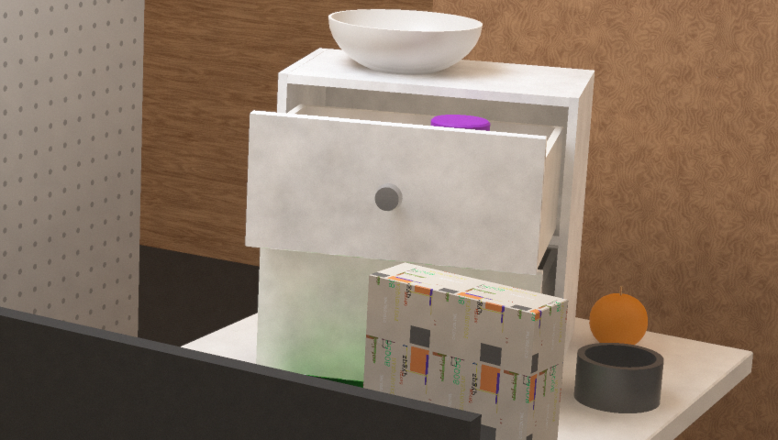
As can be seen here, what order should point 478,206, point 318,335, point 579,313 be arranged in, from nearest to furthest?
point 478,206
point 318,335
point 579,313

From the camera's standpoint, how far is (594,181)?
2464 mm

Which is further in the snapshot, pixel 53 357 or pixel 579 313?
pixel 579 313

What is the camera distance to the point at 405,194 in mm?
1832

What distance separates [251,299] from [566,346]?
2.527 meters

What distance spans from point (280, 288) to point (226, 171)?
2.948m

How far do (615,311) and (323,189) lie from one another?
1.450 ft

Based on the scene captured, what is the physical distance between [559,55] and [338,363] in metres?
0.682

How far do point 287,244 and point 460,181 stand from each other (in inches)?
7.46

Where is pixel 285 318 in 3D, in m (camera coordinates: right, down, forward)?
(-0.109, 0.104, 1.951)

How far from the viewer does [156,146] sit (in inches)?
194.82

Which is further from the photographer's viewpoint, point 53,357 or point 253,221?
point 253,221

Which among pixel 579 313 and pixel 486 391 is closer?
pixel 486 391

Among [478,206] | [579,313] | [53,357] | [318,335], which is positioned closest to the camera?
[53,357]

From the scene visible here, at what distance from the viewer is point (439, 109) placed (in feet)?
7.162

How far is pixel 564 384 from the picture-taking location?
2.011 metres

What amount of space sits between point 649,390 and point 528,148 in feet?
1.026

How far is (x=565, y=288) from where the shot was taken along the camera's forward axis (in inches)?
79.47

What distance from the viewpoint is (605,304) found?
83.74 inches

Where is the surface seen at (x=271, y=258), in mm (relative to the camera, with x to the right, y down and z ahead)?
(-123, 41, 1939)

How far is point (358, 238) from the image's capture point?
185.2cm

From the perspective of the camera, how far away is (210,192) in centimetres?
490.3

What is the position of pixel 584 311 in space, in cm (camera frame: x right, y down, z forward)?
(26.5, 12.3, 250.7)
